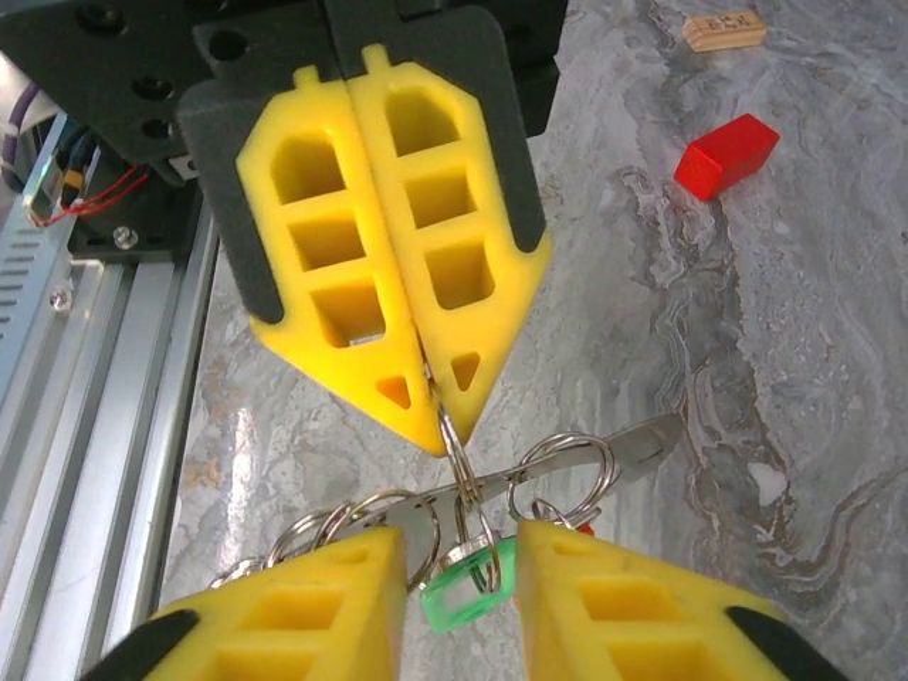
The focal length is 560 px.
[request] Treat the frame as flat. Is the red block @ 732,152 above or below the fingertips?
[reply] Above.
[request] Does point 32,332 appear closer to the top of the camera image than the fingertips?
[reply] Yes.
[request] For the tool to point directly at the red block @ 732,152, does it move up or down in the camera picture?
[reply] Up.
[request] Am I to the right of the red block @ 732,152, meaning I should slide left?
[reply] No.
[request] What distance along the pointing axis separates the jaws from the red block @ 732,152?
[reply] 30.3 cm.
